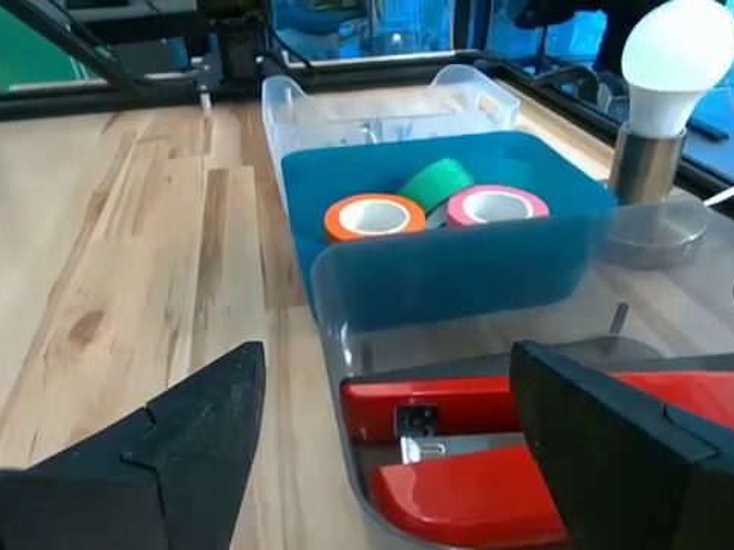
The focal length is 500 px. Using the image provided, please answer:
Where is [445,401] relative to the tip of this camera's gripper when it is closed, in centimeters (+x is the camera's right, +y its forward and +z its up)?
(2.5, 9.0, -3.2)

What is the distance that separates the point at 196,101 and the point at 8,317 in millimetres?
440

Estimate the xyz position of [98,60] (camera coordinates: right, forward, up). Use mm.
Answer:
(-340, 607, 272)

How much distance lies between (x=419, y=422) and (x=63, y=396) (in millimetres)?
189

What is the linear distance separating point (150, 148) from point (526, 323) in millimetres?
439

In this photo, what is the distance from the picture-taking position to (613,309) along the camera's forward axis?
305mm

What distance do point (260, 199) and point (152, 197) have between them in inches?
3.94

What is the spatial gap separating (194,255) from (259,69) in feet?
1.321

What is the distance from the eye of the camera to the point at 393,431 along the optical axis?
20.7cm

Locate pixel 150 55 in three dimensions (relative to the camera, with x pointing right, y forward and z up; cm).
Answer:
(-46.2, 103.0, 46.9)

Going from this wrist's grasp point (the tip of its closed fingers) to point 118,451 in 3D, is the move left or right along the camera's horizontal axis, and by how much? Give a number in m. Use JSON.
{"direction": "left", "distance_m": 0.037}

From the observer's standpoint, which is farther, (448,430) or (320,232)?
(320,232)

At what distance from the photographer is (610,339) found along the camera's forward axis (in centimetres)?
28.5

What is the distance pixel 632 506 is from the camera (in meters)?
0.070

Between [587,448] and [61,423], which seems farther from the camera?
[61,423]

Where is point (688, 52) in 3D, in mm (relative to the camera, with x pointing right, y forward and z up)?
(185, 288, 128)

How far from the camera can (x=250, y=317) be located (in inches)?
12.02

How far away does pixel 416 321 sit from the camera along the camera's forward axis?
0.287m

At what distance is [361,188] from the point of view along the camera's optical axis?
359mm

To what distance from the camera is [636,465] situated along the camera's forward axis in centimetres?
6.8

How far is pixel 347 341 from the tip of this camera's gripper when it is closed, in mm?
173

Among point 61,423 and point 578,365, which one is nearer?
point 578,365

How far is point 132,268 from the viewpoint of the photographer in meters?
0.349

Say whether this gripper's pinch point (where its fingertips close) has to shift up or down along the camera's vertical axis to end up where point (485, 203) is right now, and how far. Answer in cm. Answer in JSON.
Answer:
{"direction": "up", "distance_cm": 6.4}

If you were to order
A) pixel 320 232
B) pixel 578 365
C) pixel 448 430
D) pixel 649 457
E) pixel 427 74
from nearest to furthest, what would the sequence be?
pixel 649 457, pixel 578 365, pixel 448 430, pixel 320 232, pixel 427 74

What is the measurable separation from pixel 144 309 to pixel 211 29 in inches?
17.97

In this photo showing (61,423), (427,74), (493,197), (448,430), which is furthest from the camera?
(427,74)
